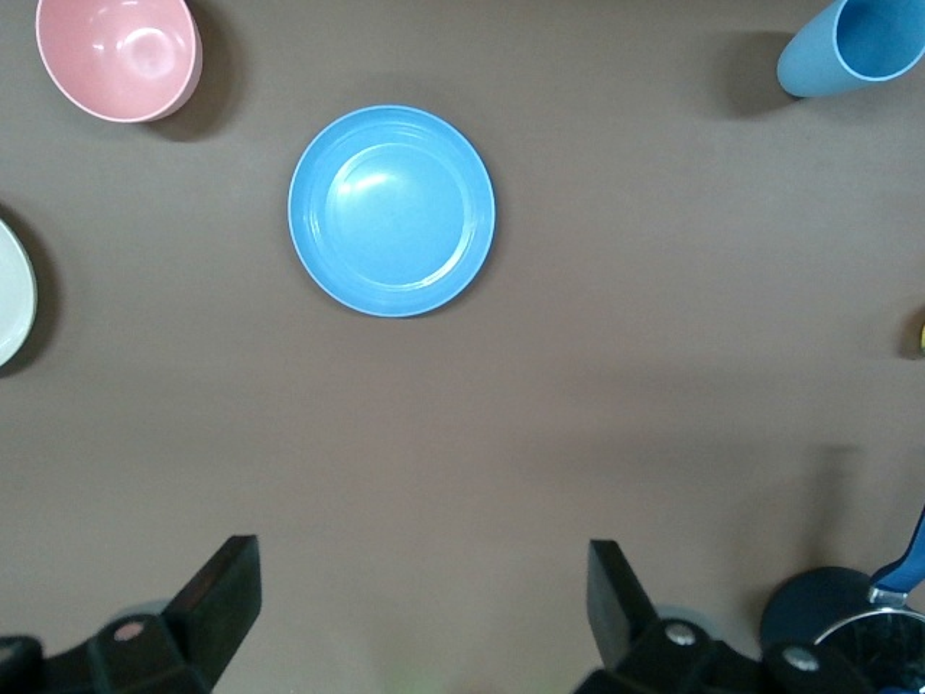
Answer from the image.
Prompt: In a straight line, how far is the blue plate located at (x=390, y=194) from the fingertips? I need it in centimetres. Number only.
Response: 44.6

